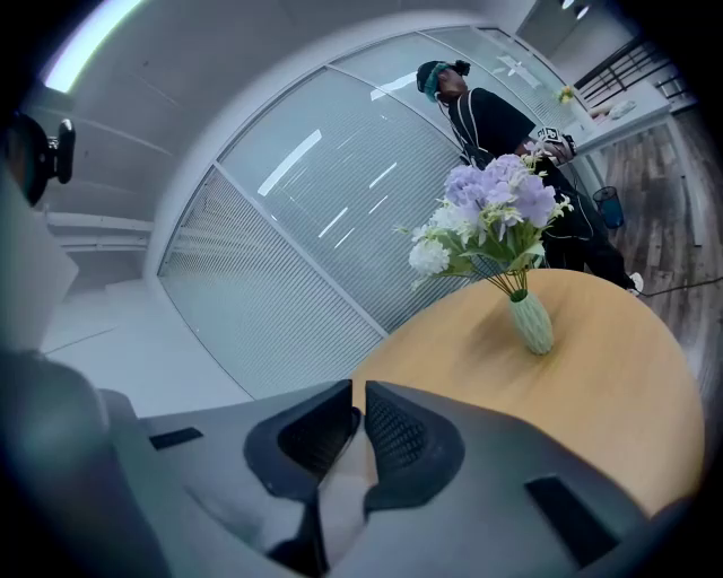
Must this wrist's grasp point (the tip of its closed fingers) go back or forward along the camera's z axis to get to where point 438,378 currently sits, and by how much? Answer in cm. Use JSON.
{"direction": "forward", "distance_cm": 24.1}

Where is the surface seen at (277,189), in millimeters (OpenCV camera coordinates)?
(-445, -537, 769)

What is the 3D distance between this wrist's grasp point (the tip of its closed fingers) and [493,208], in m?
0.17

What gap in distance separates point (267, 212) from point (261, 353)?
0.80 meters

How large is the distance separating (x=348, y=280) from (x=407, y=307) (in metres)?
0.32

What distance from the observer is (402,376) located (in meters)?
0.47

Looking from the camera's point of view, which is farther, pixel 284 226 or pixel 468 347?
pixel 284 226

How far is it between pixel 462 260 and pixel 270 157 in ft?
3.59

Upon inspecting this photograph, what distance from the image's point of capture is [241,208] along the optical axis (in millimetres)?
782

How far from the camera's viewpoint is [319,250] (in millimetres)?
815

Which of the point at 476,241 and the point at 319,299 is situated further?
the point at 319,299

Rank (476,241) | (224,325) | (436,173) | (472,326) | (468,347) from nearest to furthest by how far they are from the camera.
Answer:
(476,241), (468,347), (472,326), (436,173), (224,325)

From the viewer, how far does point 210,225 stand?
79.6cm

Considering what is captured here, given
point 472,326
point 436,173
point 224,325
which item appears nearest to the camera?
point 472,326

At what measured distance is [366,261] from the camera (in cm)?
81.5

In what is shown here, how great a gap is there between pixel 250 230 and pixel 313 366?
82.9 cm

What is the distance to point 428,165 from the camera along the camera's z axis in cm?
72.3

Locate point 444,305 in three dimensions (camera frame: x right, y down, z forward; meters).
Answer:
(0.321, 0.057, 0.621)

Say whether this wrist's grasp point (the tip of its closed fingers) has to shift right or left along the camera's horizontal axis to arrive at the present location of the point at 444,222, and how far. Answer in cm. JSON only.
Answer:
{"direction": "right", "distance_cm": 10.5}

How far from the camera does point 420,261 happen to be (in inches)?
8.04

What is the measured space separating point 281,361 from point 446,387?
35.56 inches

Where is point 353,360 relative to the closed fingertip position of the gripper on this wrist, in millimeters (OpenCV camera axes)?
(-40, 329, 782)

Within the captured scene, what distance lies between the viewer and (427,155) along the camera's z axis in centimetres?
71.4

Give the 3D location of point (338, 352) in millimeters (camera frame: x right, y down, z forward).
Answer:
(-126, 335, 885)

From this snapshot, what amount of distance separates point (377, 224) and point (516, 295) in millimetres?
692

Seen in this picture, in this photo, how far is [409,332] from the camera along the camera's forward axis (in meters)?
0.68

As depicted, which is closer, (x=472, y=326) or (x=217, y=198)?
(x=472, y=326)
